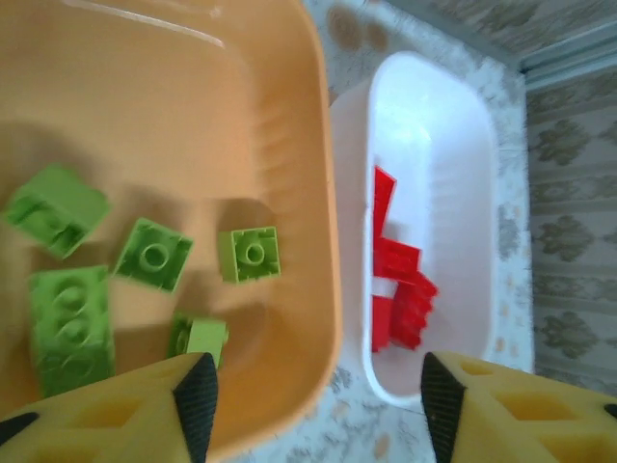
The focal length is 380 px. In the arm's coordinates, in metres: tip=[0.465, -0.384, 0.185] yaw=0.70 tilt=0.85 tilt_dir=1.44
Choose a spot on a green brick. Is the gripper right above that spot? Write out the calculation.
Green brick: at (56, 209)
Where the gripper would land: (146, 312)
Error right in the picture: about -0.046 m
Error up in the picture: about 0.051 m
Picture right, in the arm's axes = (cos(yaw), sin(yaw)) = (cos(0.70), sin(0.70)) = (0.765, 0.644)
Picture up, in the arm's axes = (-sin(yaw), cos(yaw)) = (-0.644, 0.765)
Move = error right * picture right + error up * picture up = -0.046 * (0.765, 0.644) + 0.051 * (-0.644, 0.765) = (-0.068, 0.009) m
New position = tip + move = (0.465, -0.384) + (-0.068, 0.009) = (0.397, -0.375) m
Length of the move = sqrt((-0.068)^2 + 0.009^2) = 0.069 m
Lined up (within 0.02 m)? 0.069 >= 0.02, so no
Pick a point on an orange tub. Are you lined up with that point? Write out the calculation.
Orange tub: at (185, 105)
Where the gripper would land: (146, 312)
Error right in the picture: about 0.019 m
Error up in the picture: about 0.123 m
Picture right, in the arm's axes = (cos(yaw), sin(yaw)) = (cos(0.70), sin(0.70)) = (0.765, 0.644)
Picture up, in the arm's axes = (-sin(yaw), cos(yaw)) = (-0.644, 0.765)
Move = error right * picture right + error up * picture up = 0.019 * (0.765, 0.644) + 0.123 * (-0.644, 0.765) = (-0.065, 0.106) m
New position = tip + move = (0.465, -0.384) + (-0.065, 0.106) = (0.400, -0.278) m
Length of the move = sqrt((-0.065)^2 + 0.106^2) = 0.124 m
Lined up (within 0.02 m)? 0.124 >= 0.02, so no
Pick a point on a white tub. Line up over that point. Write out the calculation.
White tub: at (415, 122)
Where the gripper would land: (146, 312)
Error right in the picture: about 0.233 m
Error up in the picture: about 0.155 m
Picture right, in the arm's axes = (cos(yaw), sin(yaw)) = (cos(0.70), sin(0.70)) = (0.765, 0.644)
Picture up, in the arm's axes = (-sin(yaw), cos(yaw)) = (-0.644, 0.765)
Move = error right * picture right + error up * picture up = 0.233 * (0.765, 0.644) + 0.155 * (-0.644, 0.765) = (0.078, 0.269) m
New position = tip + move = (0.465, -0.384) + (0.078, 0.269) = (0.543, -0.115) m
Length of the move = sqrt(0.078^2 + 0.269^2) = 0.280 m
Lined up to begin with (within 0.02 m)? 0.280 >= 0.02, so no
